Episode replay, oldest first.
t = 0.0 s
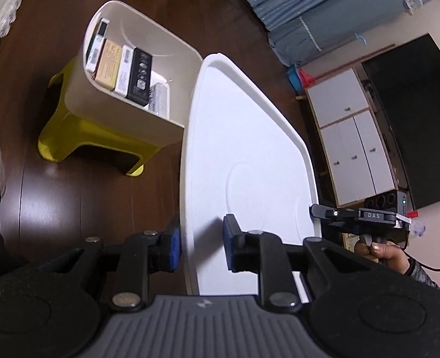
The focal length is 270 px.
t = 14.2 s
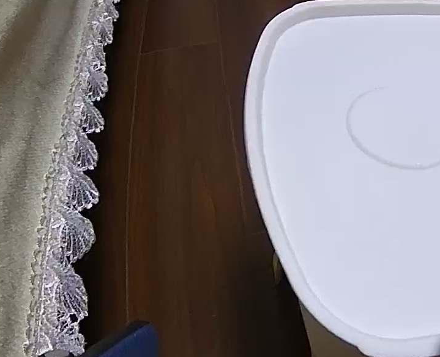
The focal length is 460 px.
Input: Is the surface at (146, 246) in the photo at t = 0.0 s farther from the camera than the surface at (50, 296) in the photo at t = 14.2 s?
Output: No
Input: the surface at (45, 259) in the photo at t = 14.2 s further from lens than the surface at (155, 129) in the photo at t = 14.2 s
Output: No
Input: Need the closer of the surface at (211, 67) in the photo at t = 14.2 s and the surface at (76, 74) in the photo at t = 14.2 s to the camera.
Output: The surface at (76, 74) in the photo at t = 14.2 s
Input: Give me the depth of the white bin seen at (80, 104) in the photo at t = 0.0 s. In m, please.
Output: 0.362 m
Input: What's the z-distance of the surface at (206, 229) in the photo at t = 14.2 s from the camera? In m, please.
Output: 0.548 m
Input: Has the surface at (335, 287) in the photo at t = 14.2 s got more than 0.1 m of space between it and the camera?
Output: Yes
